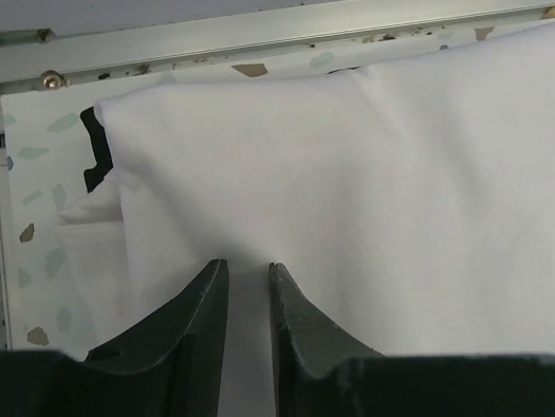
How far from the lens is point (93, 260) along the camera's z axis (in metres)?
0.15

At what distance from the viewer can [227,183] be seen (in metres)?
0.15

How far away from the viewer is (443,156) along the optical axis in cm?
16.4

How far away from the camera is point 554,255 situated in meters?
0.16

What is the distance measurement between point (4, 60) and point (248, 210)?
0.19m

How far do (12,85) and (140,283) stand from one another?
6.33 inches

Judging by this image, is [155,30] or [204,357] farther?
[155,30]

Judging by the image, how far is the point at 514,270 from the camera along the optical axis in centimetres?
16.0

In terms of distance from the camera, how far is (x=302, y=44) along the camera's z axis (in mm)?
244

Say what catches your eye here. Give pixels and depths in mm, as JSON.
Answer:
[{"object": "metal rail", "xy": [274, 29], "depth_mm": 238}, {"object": "black t-shirt", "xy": [95, 149], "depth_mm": 164}]

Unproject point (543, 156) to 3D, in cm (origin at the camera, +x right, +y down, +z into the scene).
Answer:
(10.6, -2.1, 16.5)

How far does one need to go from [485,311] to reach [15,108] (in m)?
0.24

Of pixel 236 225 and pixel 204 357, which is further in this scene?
pixel 236 225

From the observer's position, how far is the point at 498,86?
16.6 centimetres

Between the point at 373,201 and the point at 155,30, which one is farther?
the point at 155,30

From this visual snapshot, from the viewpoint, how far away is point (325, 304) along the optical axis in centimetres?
15.3

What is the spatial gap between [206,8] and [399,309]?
188 millimetres

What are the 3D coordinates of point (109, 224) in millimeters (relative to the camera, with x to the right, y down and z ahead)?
(-63, 6, 152)
